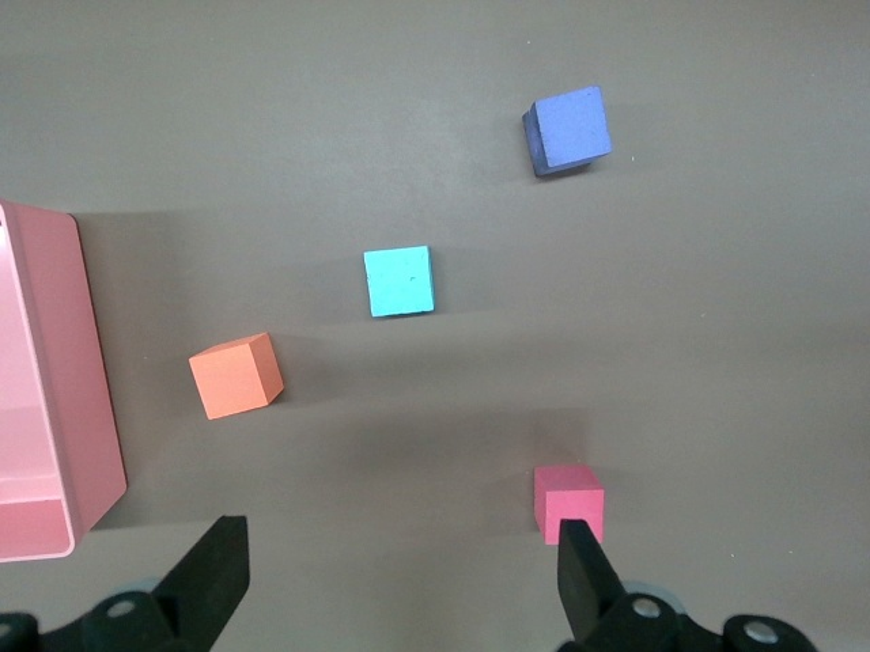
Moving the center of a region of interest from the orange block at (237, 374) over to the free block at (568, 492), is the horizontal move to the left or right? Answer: right
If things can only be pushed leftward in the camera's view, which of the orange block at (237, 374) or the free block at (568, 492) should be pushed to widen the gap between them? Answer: the orange block
